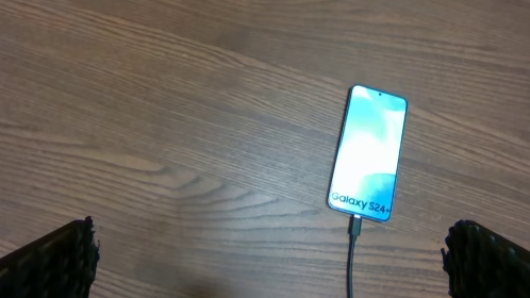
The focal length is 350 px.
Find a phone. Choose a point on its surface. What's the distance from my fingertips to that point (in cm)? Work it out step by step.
Where the fingertips would meet: at (258, 241), depth ≈ 9.5 cm
Phone: at (370, 143), depth ≈ 42.0 cm
Ahead = object depth − fingertip depth = 42.0 − 9.5 = 32.5 cm
Right of the fingertips ≈ 13.3 cm
Down from the fingertips ≈ -0.4 cm
Distance = √(ahead² + right² + down²) = √(32.5² + 13.3² + (-0.4)²) = 35.1 cm
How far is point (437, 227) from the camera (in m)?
0.41
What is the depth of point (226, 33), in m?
0.45
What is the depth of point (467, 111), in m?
0.45
